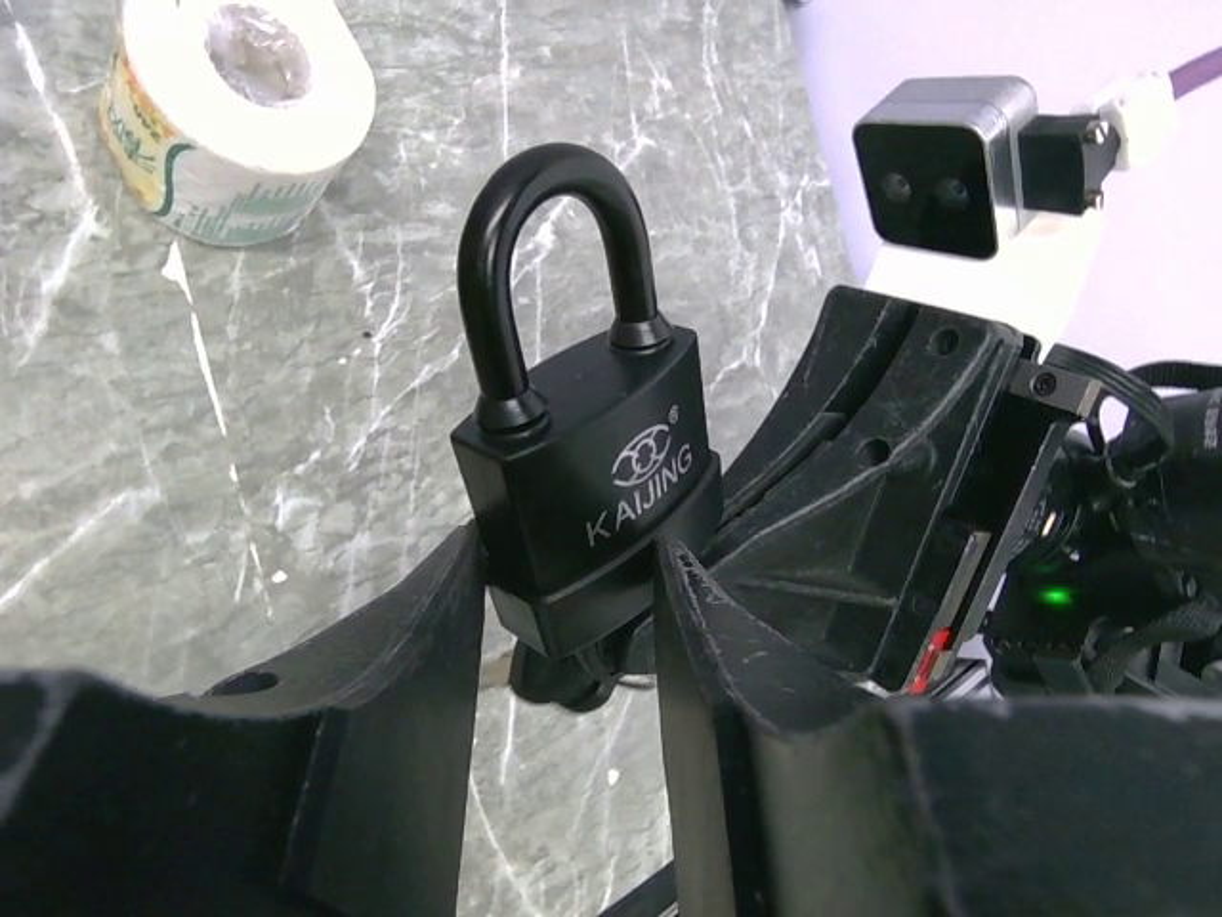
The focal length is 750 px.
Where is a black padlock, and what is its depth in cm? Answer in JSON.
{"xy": [587, 459], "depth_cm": 13.4}
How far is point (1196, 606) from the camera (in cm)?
23.8
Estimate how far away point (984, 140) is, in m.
0.183
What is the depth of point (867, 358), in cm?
20.0
